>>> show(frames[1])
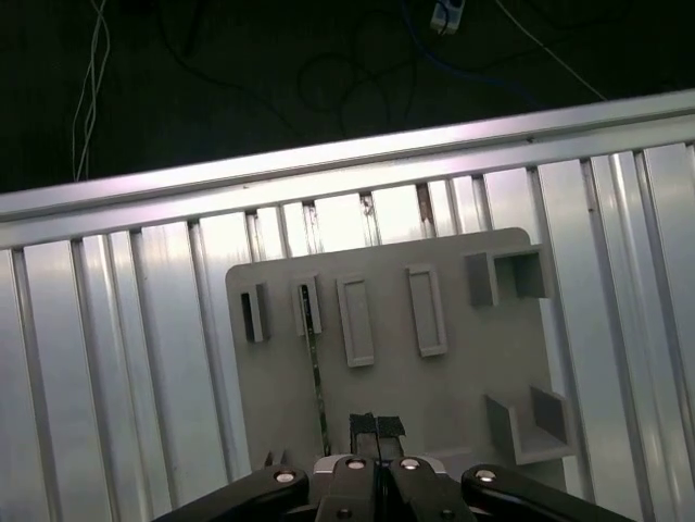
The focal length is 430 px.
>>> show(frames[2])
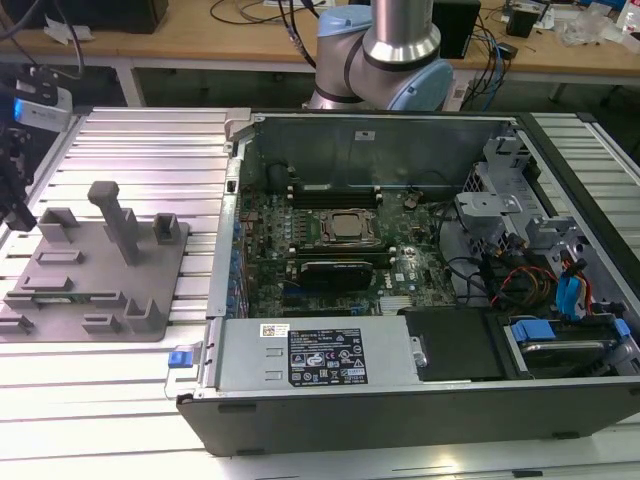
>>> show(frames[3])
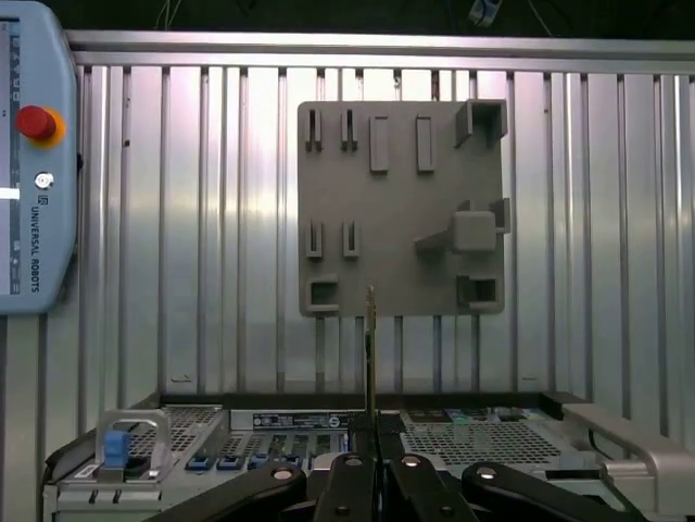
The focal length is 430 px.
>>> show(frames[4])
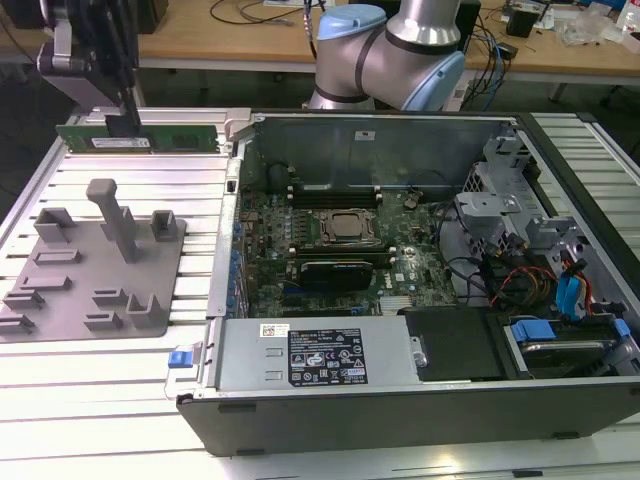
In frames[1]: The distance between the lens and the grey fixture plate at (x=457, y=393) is 28.7 cm.
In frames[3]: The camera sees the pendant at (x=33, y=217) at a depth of 39.6 cm.
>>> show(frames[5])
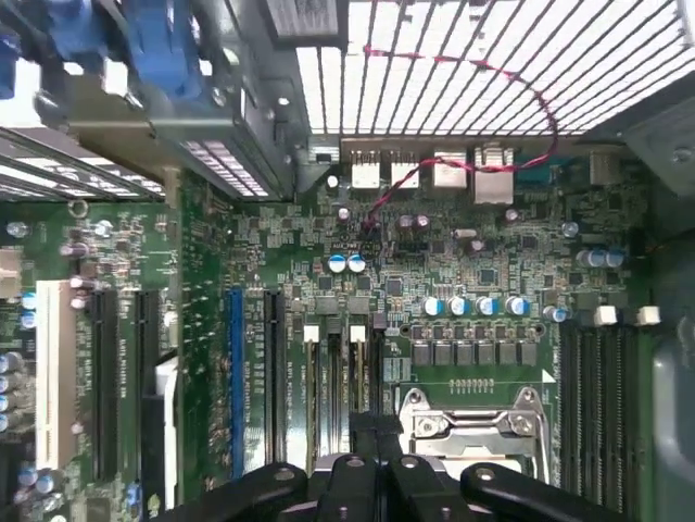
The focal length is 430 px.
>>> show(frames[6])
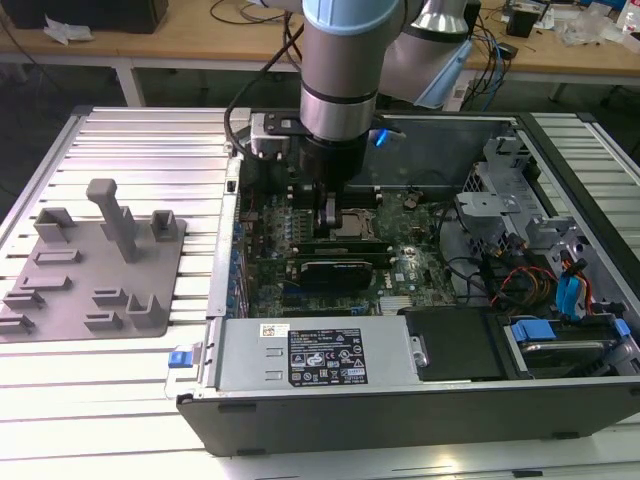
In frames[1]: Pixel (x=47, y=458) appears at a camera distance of 28.4 cm.
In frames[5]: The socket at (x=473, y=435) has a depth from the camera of 20.5 cm.
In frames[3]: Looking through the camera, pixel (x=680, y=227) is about 45.0 cm away.
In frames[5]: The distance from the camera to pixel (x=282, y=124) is 15.8 cm.
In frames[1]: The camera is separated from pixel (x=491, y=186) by 30.0 cm.
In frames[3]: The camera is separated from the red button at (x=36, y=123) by 38.0 cm.
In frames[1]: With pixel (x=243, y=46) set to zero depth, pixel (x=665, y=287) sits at -83.1 cm.
